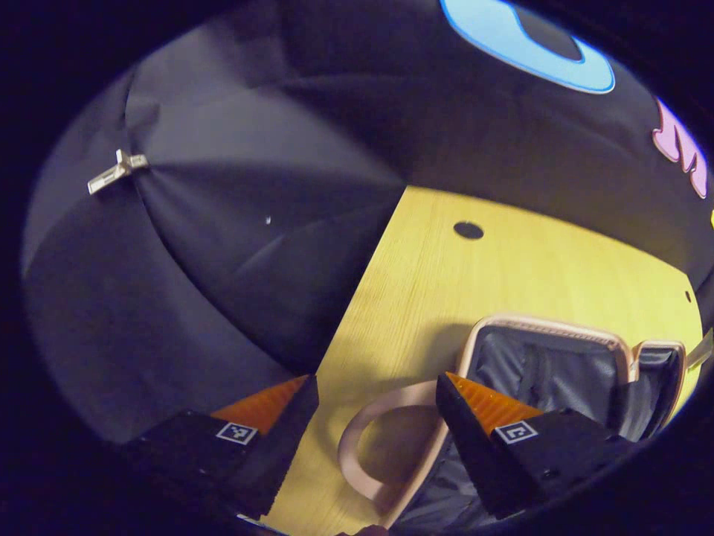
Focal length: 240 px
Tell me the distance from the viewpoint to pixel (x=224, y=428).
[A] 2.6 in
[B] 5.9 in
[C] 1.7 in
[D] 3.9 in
[A]
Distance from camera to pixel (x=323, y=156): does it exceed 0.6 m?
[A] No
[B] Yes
[A]
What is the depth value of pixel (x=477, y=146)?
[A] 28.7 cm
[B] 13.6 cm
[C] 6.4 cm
[A]
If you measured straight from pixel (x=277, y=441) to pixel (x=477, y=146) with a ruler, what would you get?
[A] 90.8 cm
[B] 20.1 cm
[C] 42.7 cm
[C]
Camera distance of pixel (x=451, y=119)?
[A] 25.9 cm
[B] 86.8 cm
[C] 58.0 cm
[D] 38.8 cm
[A]
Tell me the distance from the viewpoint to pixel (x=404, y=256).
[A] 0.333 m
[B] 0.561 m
[A]
